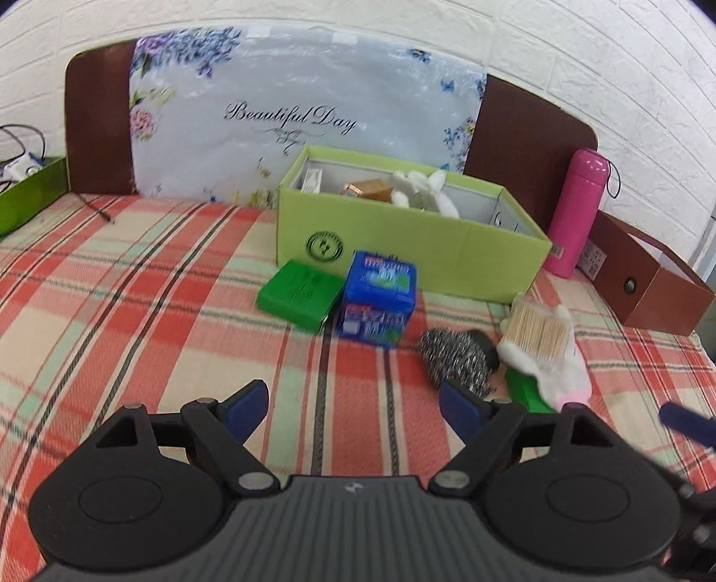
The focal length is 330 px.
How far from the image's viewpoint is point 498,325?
329 millimetres

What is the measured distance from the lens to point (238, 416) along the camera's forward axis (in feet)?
0.341

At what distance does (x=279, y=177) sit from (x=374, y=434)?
357 millimetres

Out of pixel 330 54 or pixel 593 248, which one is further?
pixel 593 248

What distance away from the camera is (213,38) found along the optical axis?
0.972 ft

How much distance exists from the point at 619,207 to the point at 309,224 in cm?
56.0

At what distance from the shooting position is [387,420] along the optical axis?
0.734 feet

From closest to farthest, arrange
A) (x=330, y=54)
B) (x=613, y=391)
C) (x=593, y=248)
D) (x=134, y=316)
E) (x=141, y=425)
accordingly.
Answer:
(x=141, y=425)
(x=134, y=316)
(x=613, y=391)
(x=330, y=54)
(x=593, y=248)

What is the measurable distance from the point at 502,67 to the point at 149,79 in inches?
19.08

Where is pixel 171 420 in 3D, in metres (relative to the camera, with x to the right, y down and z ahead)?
(-0.055, 0.035, 0.085)

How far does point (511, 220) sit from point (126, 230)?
48.8 centimetres

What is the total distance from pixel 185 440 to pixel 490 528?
84 mm

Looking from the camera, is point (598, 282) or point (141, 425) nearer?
point (141, 425)

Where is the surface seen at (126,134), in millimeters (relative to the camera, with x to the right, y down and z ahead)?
(-338, -252, 364)

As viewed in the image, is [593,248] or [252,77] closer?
[252,77]

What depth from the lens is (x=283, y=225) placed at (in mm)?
299

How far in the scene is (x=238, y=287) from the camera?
299 mm

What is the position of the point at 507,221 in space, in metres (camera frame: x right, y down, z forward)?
(0.203, -0.106, 0.394)

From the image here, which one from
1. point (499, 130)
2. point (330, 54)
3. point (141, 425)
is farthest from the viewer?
point (499, 130)

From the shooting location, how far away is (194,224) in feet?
1.215

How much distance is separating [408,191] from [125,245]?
1.137 ft

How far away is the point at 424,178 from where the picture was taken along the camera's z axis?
38.4cm

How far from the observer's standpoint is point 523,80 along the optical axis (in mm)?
343
